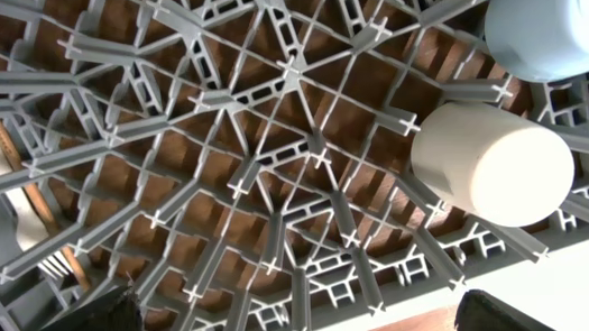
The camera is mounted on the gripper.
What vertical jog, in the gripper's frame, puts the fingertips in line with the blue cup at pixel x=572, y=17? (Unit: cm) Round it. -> Estimate: 7 centimeters up.
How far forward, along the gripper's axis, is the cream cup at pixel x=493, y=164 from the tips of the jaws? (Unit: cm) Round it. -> 11 centimeters or so.
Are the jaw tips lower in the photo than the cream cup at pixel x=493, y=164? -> Yes.
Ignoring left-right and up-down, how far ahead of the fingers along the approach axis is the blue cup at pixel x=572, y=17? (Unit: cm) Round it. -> Around 10 centimeters forward.
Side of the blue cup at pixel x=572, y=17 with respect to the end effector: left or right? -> I'd say right.
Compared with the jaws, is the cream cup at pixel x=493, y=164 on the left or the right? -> My answer: right.
